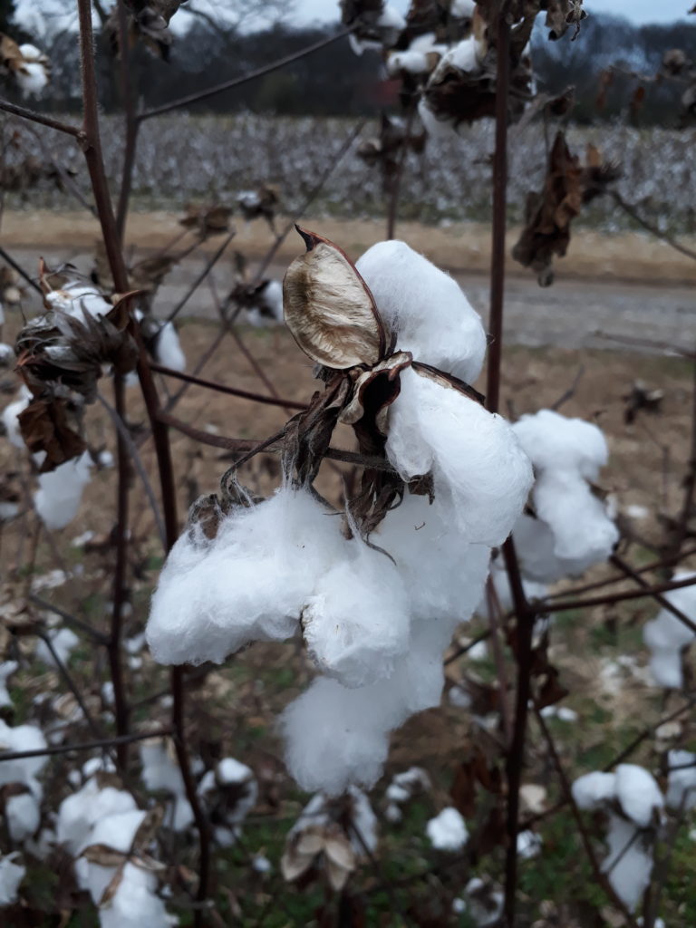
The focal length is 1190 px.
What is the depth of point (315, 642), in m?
0.288
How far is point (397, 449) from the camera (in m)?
0.289
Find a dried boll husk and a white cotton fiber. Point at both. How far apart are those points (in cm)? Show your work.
Dried boll husk: at (332, 307), depth: about 29.4 cm
White cotton fiber: at (241, 580), depth: about 29.9 cm
Gap in the image plane: about 7.2 cm
Depth gap = 29.9 - 29.4 = 0.5 cm
Straight-line distance = sqrt(gap in the image plane^2 + depth gap^2) = sqrt(7.2^2 + 0.5^2) = 7.2 cm
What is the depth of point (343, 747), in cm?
35.0
